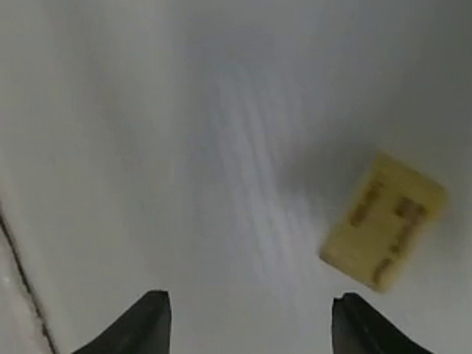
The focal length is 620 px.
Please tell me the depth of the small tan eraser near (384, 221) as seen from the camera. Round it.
The depth is 16cm.
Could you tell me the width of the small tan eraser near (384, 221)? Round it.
I'd estimate 2cm.
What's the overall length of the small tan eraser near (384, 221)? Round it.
Around 3cm long.
